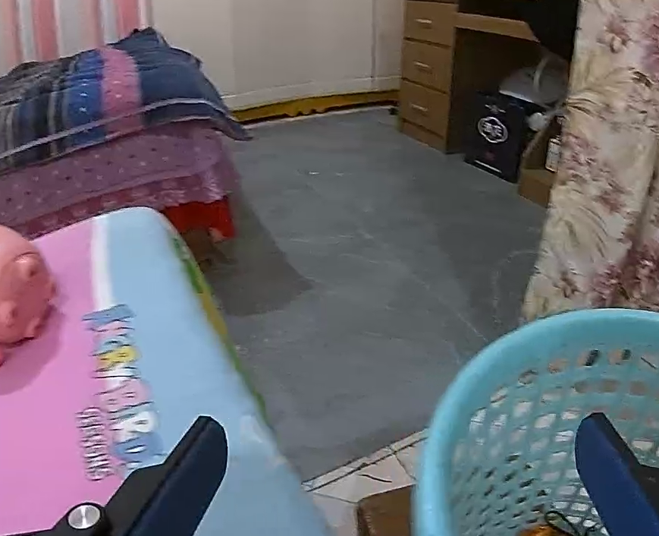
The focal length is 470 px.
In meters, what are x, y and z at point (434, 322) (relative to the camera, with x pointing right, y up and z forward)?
(0.235, -0.122, 1.034)

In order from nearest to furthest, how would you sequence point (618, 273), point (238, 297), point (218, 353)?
point (218, 353) → point (618, 273) → point (238, 297)

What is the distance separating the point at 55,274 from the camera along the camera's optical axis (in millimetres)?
328

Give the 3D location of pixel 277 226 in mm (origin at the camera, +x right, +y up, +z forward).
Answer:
(-159, 127, 1434)

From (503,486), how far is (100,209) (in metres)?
0.96

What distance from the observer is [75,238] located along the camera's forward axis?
0.37 meters

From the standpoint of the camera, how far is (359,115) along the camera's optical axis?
96.80 inches

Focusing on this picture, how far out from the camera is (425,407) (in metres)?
0.83

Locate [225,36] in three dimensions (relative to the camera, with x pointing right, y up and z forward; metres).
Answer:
(-0.552, 1.153, 2.121)

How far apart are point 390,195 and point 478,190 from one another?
12.88 inches

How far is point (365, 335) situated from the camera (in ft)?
3.30

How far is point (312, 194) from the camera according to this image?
1.62 metres

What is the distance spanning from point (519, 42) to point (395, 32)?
987 millimetres

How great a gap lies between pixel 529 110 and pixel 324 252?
3.142 feet

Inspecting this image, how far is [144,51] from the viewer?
1332 millimetres

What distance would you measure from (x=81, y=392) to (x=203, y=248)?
0.94m

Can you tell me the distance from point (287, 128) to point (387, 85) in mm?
735

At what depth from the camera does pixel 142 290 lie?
30.8 cm

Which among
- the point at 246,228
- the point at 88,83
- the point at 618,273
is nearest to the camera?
the point at 618,273

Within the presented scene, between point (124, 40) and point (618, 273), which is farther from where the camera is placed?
point (124, 40)

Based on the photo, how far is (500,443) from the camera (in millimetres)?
255

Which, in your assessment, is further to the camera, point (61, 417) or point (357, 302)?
point (357, 302)
